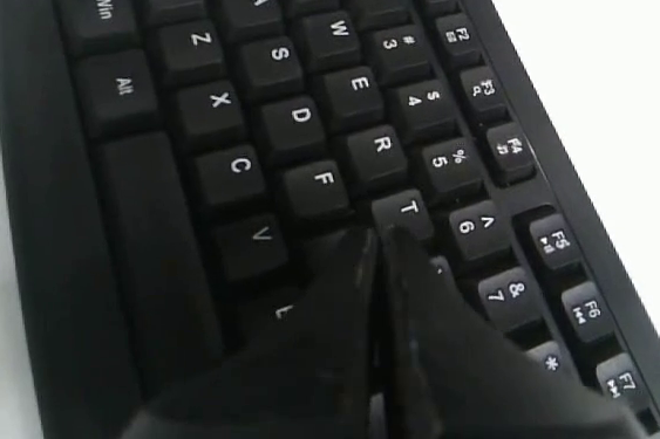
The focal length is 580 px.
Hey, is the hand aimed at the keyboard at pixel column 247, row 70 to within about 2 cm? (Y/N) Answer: N
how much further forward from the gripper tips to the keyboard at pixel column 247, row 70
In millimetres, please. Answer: Roughly 51 mm
